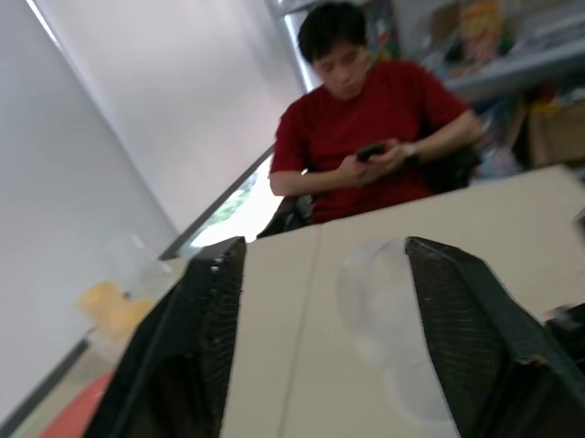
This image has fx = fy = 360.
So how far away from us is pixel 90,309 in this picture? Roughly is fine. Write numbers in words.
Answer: nineteen inches
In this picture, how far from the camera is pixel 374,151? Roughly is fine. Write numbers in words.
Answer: thirty-five inches
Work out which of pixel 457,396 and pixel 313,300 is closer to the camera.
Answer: pixel 457,396
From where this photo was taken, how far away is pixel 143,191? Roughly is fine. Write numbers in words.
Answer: thirty-seven inches
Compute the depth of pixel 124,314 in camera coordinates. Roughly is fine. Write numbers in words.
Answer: nineteen inches
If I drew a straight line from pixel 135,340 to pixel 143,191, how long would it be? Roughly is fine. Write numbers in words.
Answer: thirty-eight inches
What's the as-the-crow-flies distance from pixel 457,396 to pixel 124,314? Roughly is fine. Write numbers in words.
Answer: nineteen inches
